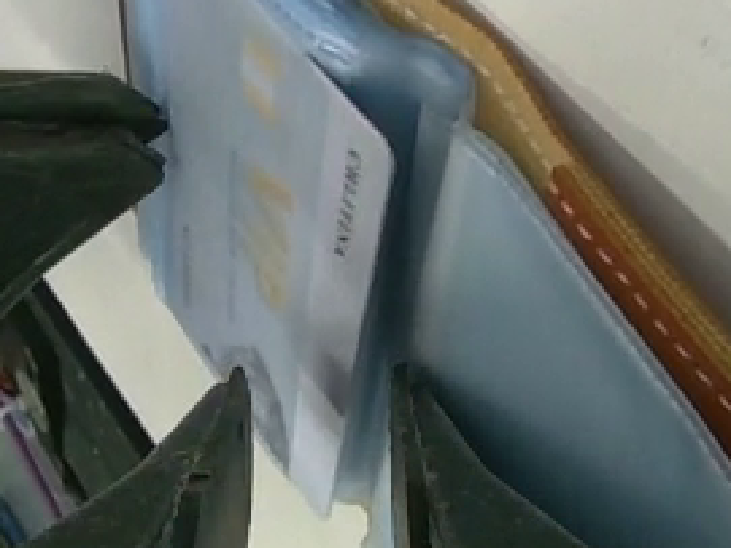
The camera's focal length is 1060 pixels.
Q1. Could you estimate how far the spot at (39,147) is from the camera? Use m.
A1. Roughly 0.160 m.

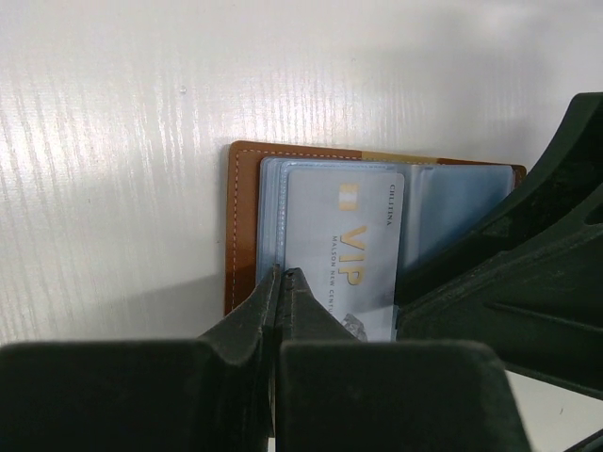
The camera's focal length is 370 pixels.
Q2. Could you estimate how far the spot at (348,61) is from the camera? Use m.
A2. Roughly 0.162 m.

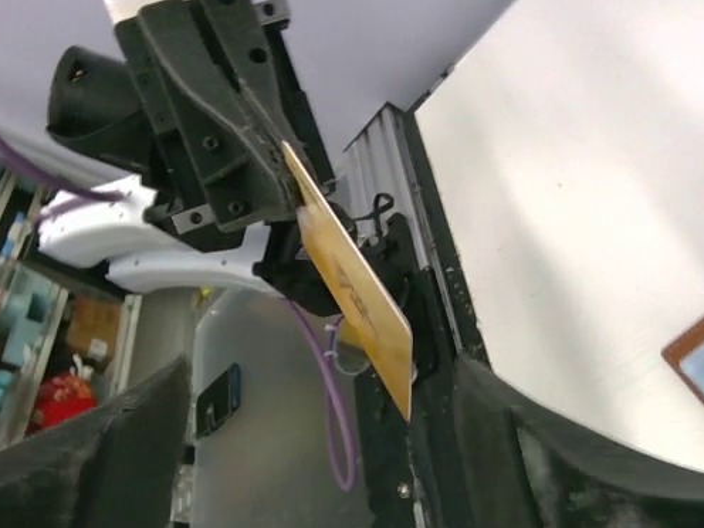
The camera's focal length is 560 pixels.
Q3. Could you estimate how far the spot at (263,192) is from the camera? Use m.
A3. Roughly 0.221 m.

